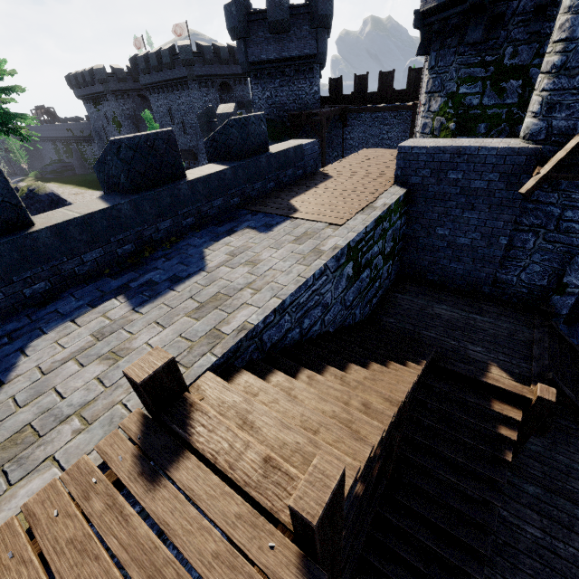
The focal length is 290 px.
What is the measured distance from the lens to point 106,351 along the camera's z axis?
11.8 ft

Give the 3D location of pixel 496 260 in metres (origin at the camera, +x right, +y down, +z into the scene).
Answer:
(5.46, -0.78, 7.64)

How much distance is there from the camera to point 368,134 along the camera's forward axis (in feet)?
71.9

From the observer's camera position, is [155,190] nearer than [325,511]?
No

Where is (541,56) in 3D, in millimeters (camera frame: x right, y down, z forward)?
(7574, -7003, 8703)

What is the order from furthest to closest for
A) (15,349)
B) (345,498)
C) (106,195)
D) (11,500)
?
1. (106,195)
2. (15,349)
3. (11,500)
4. (345,498)

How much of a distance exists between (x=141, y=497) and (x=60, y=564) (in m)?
0.51

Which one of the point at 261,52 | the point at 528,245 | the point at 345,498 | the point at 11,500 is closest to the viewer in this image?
the point at 345,498

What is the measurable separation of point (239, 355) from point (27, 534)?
2.19 m

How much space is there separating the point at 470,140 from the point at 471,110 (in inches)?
173

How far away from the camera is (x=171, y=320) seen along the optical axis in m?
3.98

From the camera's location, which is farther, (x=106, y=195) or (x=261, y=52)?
(x=261, y=52)

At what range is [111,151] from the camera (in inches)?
208

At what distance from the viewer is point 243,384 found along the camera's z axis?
10.5 feet

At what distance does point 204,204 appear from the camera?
22.2 ft

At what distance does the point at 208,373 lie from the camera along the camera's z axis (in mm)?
3160

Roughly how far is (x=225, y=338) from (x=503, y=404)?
569cm

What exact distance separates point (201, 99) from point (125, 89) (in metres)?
19.6

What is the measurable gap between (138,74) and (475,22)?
43.1 m

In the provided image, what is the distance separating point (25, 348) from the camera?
12.3 feet

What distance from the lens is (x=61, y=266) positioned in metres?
4.80

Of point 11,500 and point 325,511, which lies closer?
point 325,511

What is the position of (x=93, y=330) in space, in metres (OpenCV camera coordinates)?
(-2.68, 0.56, 3.96)
